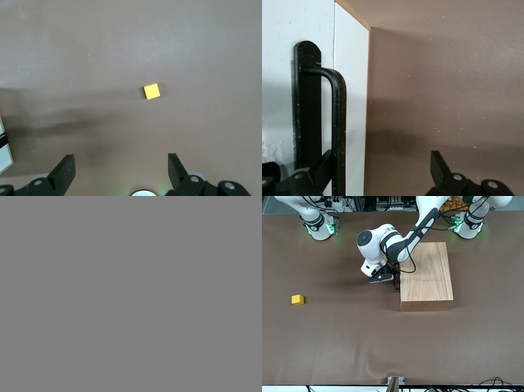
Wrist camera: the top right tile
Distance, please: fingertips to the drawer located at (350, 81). 11.4 cm
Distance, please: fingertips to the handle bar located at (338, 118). 7.1 cm
